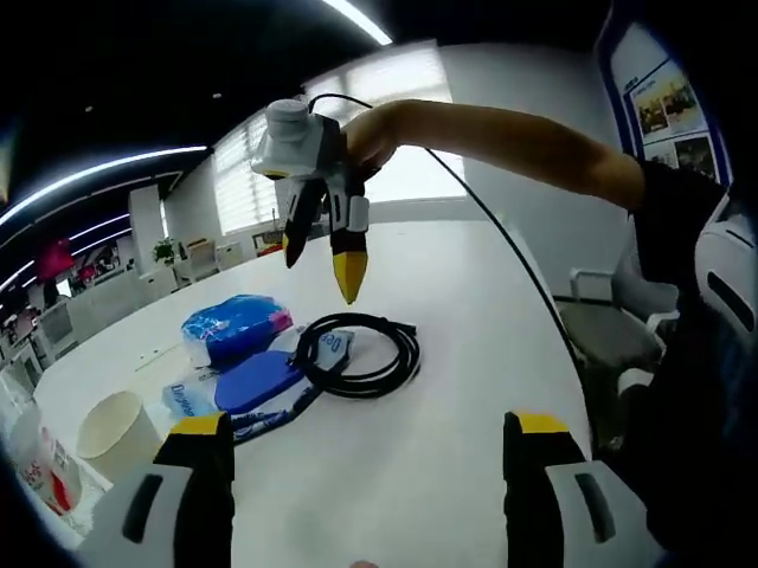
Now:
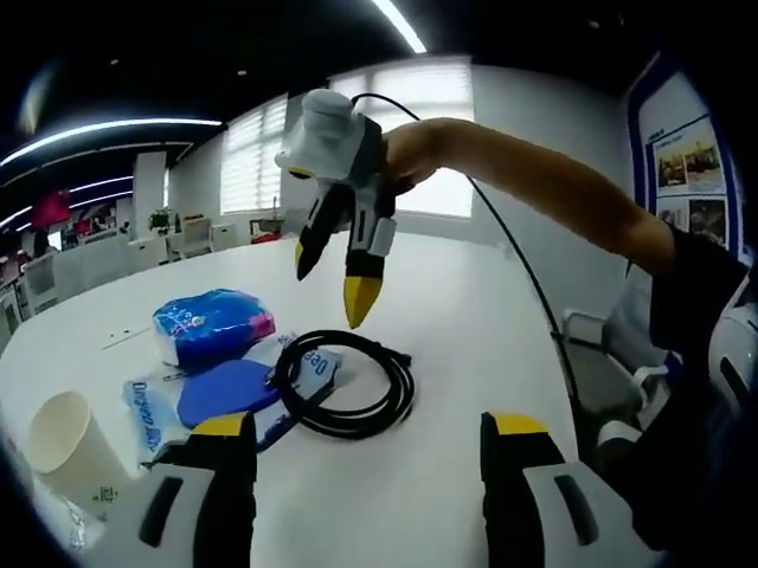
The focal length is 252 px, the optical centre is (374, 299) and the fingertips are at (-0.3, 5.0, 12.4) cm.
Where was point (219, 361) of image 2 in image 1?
[247, 356]
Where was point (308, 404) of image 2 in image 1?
[330, 374]
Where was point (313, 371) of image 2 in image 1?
[329, 349]
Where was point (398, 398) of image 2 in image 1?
[407, 359]
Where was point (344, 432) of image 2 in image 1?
[363, 393]
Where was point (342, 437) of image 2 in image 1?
[362, 397]
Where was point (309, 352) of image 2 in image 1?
[324, 334]
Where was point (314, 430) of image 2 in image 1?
[337, 395]
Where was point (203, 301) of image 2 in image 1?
[225, 307]
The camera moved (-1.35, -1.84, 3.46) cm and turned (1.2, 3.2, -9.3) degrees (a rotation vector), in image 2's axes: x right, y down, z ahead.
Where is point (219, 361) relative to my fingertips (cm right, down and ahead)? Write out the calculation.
Same point in image 1: (247, 356)
Lens distortion: too large to triangulate
Depth by eye ~ 21.8 cm
Right of the camera ~ -16.0 cm
Down from the camera ~ 6.4 cm
Offset = (right, down, depth) - fingertips = (-16.0, 6.4, 21.8) - (-0.3, 5.0, 12.4) = (-15.7, 1.4, 9.4) cm
Between the fingers? no
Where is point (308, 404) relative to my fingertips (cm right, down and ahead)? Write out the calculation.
Same point in image 1: (330, 374)
Lens distortion: too large to triangulate
Depth by eye ~ 18.3 cm
Right of the camera ~ -5.3 cm
Down from the camera ~ 8.3 cm
Offset = (right, down, depth) - fingertips = (-5.3, 8.3, 18.3) - (-0.3, 5.0, 12.4) = (-5.0, 3.3, 5.9) cm
Between the fingers? no
